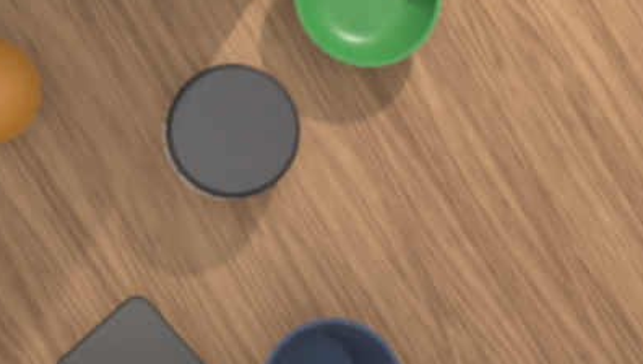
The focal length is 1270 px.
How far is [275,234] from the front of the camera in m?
0.822

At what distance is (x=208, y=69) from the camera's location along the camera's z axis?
0.786 meters

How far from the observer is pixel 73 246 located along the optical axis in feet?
2.624

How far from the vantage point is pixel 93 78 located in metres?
0.805
